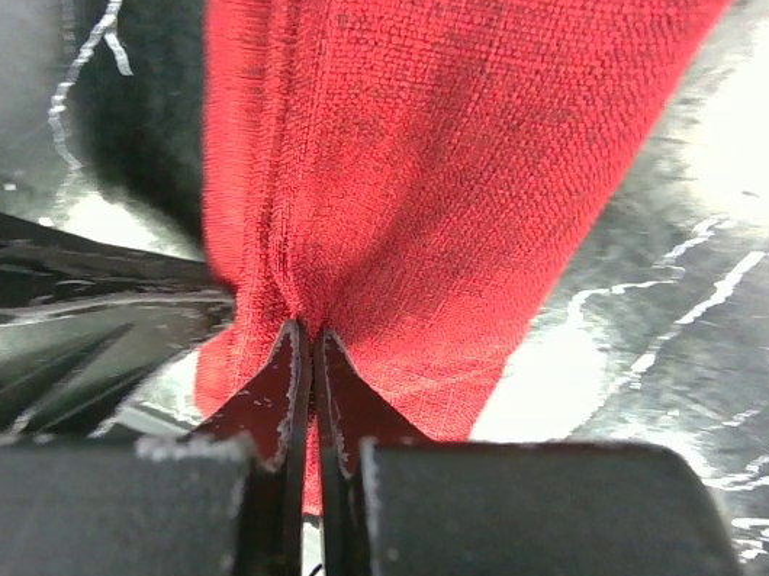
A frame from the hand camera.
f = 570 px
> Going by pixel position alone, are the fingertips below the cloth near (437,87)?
Yes.
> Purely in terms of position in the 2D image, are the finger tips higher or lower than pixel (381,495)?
In the 2D image, the finger tips appear higher than pixel (381,495).
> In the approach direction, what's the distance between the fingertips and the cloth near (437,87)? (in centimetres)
Roughly 1.9 cm.
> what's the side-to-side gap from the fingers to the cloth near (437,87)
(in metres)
My estimate is 0.025 m right.
